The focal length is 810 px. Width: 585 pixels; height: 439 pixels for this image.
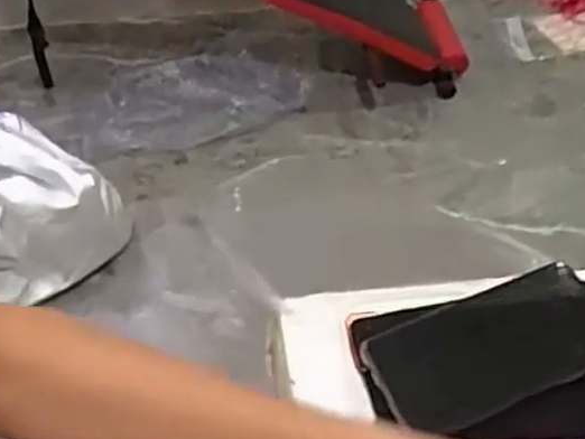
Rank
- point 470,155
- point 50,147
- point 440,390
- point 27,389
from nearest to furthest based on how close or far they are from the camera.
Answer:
point 27,389
point 440,390
point 50,147
point 470,155

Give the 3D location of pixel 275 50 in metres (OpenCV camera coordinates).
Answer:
(-0.046, -0.428, 2.040)

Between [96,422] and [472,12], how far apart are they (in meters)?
1.81

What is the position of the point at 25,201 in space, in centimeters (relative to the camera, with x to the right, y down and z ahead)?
(-49.0, -3.4, 145.8)

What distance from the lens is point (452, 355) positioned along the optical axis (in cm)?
57.1

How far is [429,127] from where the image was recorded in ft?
6.32

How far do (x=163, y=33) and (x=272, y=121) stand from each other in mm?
465

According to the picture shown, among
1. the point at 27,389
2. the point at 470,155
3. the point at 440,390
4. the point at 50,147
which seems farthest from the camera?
the point at 470,155

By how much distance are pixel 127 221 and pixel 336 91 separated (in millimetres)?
602

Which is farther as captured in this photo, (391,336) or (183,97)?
(183,97)

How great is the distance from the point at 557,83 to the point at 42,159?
119.1 cm

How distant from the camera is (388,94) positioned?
1893 millimetres

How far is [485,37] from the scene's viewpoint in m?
1.99

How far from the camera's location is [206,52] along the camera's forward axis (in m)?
1.95

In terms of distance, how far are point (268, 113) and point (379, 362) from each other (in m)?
1.33

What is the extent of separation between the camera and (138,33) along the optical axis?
203.8 centimetres

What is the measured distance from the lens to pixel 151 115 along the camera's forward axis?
1.79m

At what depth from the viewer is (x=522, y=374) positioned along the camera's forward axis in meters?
0.56

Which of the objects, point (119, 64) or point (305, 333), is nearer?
point (305, 333)

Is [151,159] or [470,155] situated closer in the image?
[151,159]

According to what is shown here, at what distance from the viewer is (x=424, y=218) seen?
5.730ft

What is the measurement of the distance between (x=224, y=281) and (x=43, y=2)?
0.89 m

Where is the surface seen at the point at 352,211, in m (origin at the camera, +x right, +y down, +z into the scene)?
(0.125, -0.021, 1.772)
